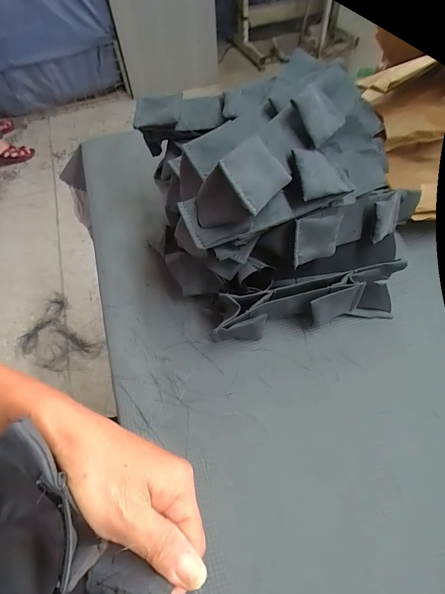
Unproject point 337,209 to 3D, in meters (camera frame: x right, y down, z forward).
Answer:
(0.109, -0.082, 0.310)

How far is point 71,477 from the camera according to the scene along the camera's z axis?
17.3 cm

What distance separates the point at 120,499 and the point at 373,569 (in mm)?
200

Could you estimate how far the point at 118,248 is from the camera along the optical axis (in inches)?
16.90

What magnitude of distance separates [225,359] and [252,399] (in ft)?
0.157

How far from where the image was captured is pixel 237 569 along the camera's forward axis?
9.50 inches

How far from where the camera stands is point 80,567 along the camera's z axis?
162mm

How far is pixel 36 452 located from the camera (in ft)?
0.580

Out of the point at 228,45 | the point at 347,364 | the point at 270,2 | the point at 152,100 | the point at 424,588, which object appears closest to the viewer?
the point at 424,588

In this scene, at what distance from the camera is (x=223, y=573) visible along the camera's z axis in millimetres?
240

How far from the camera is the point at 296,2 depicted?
2038 mm

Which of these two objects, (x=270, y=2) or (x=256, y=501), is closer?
(x=256, y=501)

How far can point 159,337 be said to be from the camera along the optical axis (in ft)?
1.135

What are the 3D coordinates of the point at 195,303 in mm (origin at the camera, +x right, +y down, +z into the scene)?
(-30, 7, 366)

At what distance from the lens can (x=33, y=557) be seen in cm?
22.3

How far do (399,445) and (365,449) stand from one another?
29mm

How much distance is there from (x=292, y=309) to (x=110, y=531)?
0.229m

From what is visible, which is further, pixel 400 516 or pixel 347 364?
pixel 347 364

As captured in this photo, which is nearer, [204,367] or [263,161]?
[263,161]

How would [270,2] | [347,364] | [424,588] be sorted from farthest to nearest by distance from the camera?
1. [270,2]
2. [347,364]
3. [424,588]

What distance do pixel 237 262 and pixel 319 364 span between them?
12.7 centimetres

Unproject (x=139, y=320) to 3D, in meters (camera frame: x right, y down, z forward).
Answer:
(-0.091, 0.026, 0.360)

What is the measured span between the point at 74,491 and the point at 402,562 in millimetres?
239
